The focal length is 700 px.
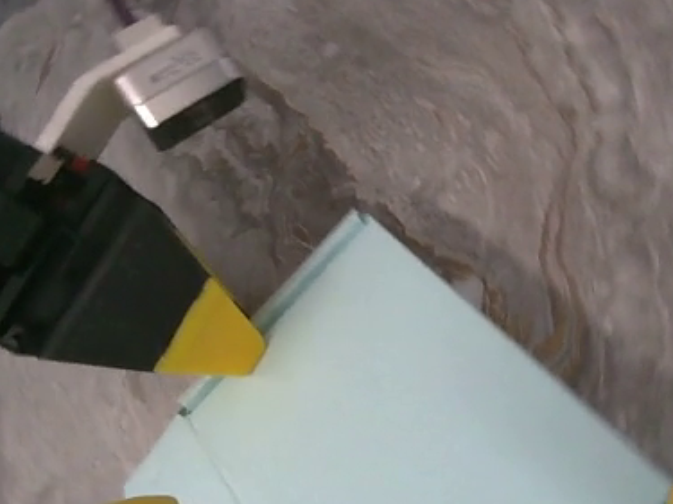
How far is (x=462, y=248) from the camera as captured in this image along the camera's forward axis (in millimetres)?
286

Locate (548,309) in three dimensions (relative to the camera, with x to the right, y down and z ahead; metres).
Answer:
(0.079, 0.021, 0.254)

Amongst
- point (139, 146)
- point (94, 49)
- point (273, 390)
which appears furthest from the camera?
point (94, 49)

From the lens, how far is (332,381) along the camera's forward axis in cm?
24.2

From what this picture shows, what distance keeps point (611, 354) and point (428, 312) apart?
2.61 inches

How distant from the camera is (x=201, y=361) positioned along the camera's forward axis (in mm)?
244

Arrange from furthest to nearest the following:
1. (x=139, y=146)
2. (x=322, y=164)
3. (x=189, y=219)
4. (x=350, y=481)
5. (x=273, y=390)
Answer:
1. (x=139, y=146)
2. (x=189, y=219)
3. (x=322, y=164)
4. (x=273, y=390)
5. (x=350, y=481)

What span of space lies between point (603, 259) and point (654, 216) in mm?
24

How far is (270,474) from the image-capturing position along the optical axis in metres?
0.239

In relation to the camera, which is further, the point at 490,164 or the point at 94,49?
the point at 94,49

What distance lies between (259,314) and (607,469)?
13.8 cm

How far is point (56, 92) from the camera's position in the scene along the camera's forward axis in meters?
0.521

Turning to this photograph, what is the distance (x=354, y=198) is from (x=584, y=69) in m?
0.118

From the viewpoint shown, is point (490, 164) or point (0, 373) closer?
point (490, 164)

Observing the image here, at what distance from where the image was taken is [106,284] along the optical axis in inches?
9.23

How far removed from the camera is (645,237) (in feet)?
0.808

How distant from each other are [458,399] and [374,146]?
15.8 cm

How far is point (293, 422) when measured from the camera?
0.243 metres

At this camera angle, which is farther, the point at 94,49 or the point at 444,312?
the point at 94,49

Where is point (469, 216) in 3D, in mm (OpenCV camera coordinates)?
(56, -15, 291)

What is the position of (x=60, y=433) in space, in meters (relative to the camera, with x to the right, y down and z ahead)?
(-0.135, 0.089, 0.359)

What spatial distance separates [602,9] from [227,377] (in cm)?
22.6

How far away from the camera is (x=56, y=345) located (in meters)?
0.231
